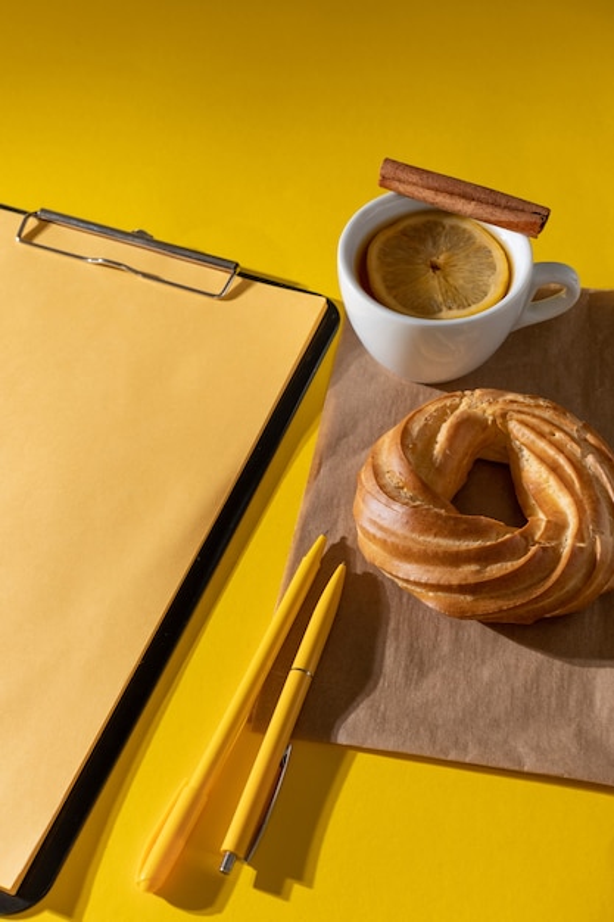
Measured from the camera, the closer of the white cup near (452, 335) and the metal clip of clipboard near (128, 239) is the white cup.
From where the picture was taken, the cinnamon stick near (464, 198) is about 59 cm away.
The surface at (317, 457) lies at roughly 61 cm from the camera.
Between the surface at (28, 15) and the lemon slice near (436, 265), the object deeper in the scene is the surface at (28, 15).
The picture puts the yellow ballpoint pen near (226, 732) at a depth of 52 cm.
The actual distance between the metal clip of clipboard near (128, 239) and the surface at (271, 336) is close to 10 cm.
The camera sees the surface at (471, 106) at a depth of 75 cm.
